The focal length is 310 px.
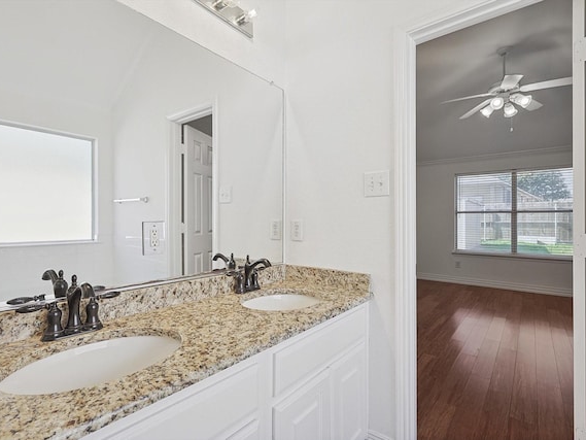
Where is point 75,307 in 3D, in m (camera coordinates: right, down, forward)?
(-0.68, 0.28, 0.96)

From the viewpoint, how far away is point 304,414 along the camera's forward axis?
1.12 metres

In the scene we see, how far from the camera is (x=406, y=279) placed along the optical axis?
4.87ft

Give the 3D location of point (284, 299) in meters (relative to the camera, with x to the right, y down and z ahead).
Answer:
(-0.05, 0.42, 1.65)

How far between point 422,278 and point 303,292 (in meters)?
5.38

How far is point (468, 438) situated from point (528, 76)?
12.4 feet

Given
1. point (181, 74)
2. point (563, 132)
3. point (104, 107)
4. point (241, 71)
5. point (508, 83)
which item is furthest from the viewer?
point (563, 132)

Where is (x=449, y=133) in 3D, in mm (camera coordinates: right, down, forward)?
(2529, -1401, 5160)

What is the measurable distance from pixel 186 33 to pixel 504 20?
8.85 feet

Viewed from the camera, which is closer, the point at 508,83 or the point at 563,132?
the point at 508,83

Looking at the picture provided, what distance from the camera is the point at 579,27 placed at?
126 cm

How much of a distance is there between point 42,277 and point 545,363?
3417 millimetres

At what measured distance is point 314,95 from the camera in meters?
1.82

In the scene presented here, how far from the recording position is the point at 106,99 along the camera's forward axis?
117 centimetres

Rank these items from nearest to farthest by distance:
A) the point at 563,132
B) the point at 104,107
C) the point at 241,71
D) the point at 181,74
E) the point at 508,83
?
1. the point at 104,107
2. the point at 181,74
3. the point at 241,71
4. the point at 508,83
5. the point at 563,132

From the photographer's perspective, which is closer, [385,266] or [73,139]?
[73,139]

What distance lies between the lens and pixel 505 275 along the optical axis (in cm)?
541

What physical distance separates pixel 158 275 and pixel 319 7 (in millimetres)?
1704

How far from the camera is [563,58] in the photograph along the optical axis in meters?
3.24

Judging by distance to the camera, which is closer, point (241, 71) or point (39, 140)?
point (39, 140)

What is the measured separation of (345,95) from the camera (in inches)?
66.3

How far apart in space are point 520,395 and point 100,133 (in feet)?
9.31

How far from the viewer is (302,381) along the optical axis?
113 cm
